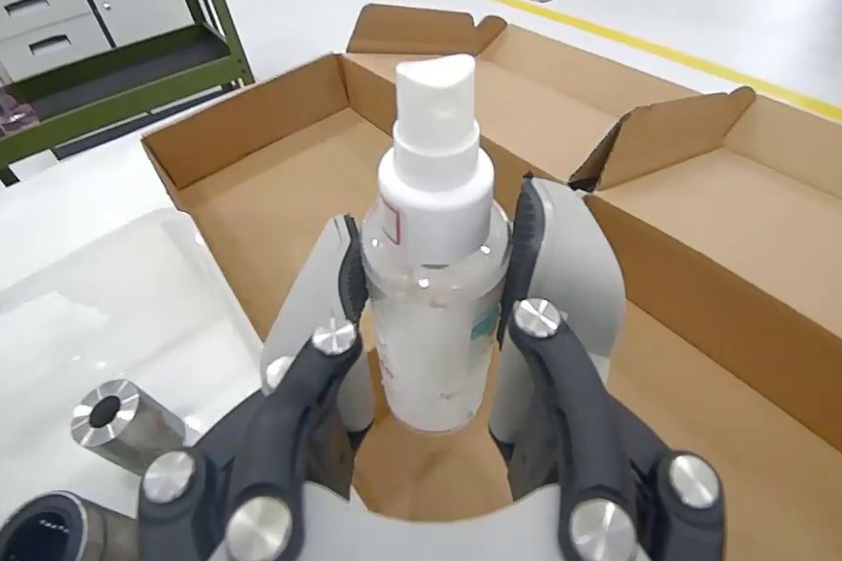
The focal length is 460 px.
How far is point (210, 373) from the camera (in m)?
0.305
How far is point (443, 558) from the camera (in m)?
0.055
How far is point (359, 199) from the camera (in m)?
0.410
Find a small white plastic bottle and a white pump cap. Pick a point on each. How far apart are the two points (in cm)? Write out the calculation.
Small white plastic bottle: at (434, 235), depth ≈ 9.9 cm
White pump cap: at (434, 178), depth ≈ 9.3 cm
Gap across the image ≈ 1.2 cm
Depth gap = 9.9 - 9.3 = 0.6 cm
Distance = √(gap across the image² + depth gap²) = √(1.2² + 0.6²) = 1.3 cm
